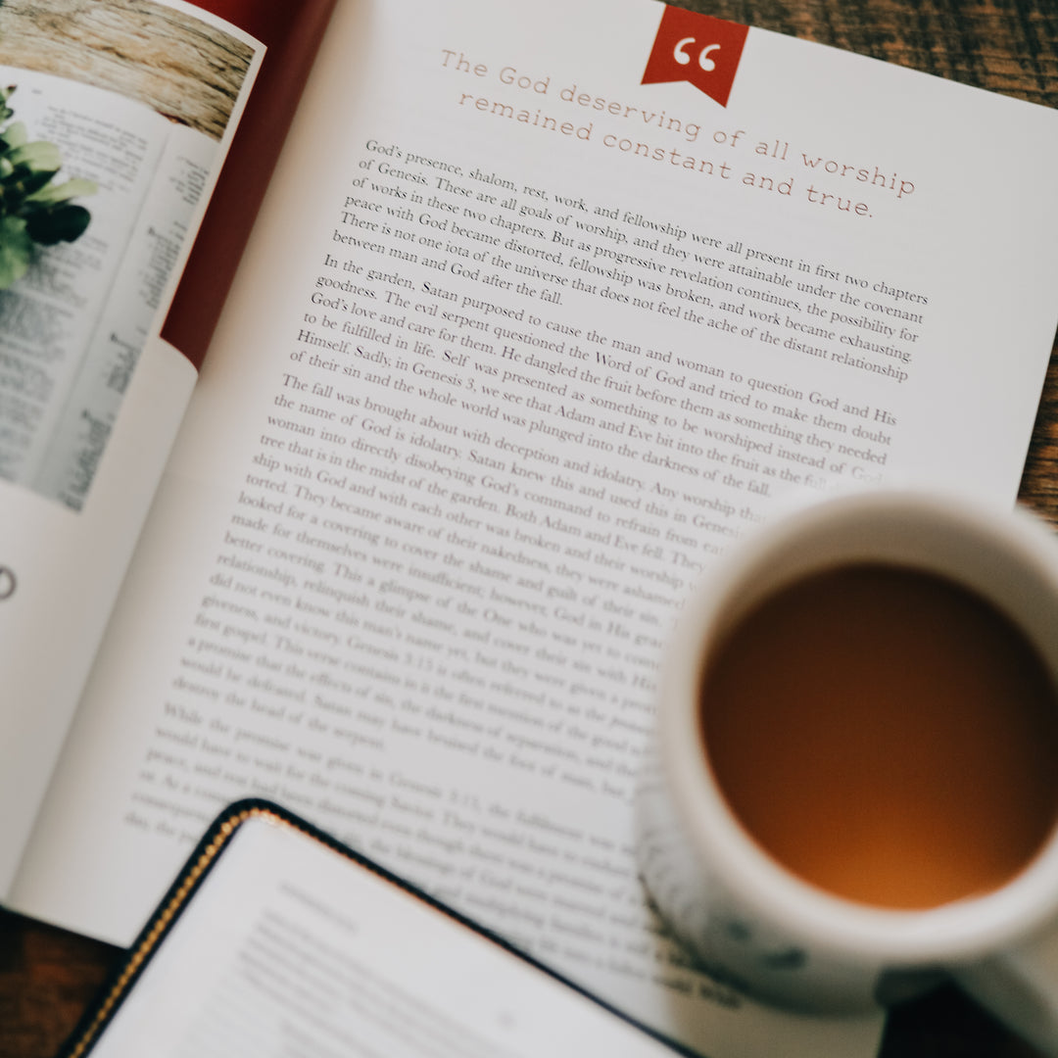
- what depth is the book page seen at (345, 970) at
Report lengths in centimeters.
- about 33.5cm
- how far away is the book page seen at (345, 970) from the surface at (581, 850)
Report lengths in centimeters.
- about 6.3cm
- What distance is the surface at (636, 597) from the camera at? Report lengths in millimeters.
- about 360mm
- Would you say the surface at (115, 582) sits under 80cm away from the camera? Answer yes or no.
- yes
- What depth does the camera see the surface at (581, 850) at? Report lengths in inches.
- about 13.8in
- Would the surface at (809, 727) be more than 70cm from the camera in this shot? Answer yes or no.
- no
